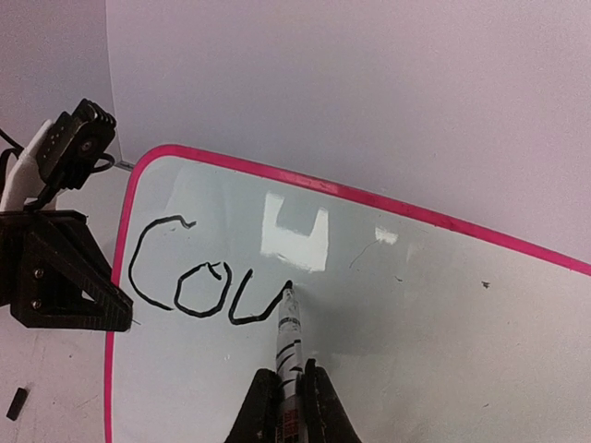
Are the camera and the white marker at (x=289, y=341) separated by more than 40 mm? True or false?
True
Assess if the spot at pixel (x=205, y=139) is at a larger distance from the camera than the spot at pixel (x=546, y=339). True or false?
True
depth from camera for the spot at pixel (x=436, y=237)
127 mm from the camera.
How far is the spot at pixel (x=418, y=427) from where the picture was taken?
It's 129 mm away.
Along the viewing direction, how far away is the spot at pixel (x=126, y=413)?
I'd say 163 mm.
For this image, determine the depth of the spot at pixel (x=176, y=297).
It's about 151 mm away.
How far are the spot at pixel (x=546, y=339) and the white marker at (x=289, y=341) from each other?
Around 131 mm, point to point.
